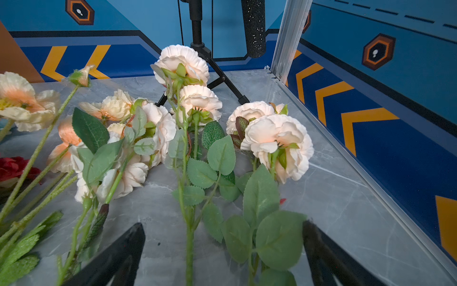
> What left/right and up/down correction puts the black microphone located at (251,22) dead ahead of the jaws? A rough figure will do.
Move 5 cm to the right and 14 cm up.
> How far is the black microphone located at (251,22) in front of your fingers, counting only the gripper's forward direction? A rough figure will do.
About 29 cm along the axis.
